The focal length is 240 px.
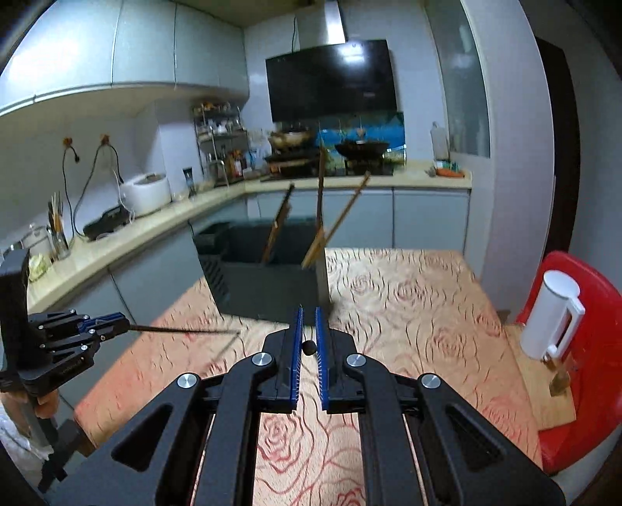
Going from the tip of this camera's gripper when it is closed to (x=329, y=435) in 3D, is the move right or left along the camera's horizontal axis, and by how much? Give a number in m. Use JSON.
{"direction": "right", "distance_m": 0.022}

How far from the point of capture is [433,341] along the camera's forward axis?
1.000 ft

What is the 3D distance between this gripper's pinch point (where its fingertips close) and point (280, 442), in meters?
0.19

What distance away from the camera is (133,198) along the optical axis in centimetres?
94.6

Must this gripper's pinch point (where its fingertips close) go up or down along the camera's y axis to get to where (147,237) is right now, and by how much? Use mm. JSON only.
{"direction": "up", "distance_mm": 102}

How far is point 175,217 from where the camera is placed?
2.769ft

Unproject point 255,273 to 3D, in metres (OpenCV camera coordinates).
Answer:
(-0.080, 0.027, 0.356)

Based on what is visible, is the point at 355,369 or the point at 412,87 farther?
the point at 412,87

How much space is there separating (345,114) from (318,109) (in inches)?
7.76

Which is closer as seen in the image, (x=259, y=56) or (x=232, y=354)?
(x=232, y=354)

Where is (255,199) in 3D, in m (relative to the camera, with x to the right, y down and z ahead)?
(-0.300, -0.316, 1.299)

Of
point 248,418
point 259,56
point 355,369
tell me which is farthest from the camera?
point 259,56

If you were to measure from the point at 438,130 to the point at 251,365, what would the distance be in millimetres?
1604

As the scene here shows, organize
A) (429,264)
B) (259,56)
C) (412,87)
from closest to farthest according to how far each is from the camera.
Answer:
1. (429,264)
2. (412,87)
3. (259,56)

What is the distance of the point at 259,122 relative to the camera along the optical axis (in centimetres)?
161.0

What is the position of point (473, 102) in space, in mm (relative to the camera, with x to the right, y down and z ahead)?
(706, -655, 680)

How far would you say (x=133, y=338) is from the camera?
2.151 feet

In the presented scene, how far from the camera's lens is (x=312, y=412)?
238 mm

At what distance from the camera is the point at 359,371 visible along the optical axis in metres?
0.07

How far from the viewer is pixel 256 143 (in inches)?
66.66

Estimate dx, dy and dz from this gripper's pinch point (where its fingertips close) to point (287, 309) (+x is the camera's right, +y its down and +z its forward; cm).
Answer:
(-3.5, 4.9, 24.5)

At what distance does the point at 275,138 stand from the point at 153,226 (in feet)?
2.83

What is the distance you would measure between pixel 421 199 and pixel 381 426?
1126 mm

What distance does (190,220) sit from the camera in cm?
93.7

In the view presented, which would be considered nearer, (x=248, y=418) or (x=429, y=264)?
(x=248, y=418)

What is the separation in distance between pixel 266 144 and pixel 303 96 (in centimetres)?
49.6

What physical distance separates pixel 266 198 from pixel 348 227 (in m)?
0.47
